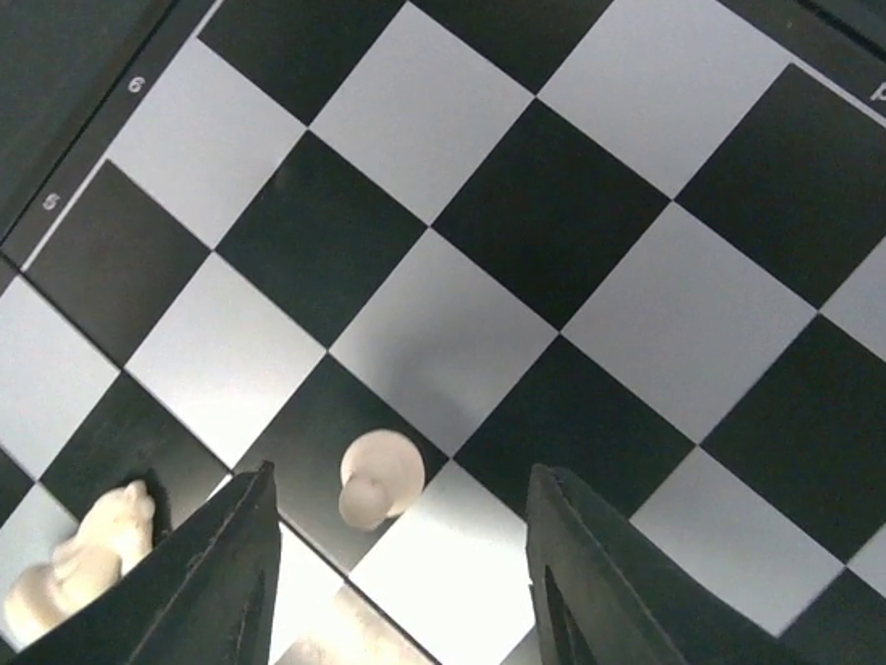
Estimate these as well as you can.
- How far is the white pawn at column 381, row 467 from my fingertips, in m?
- 0.017 m
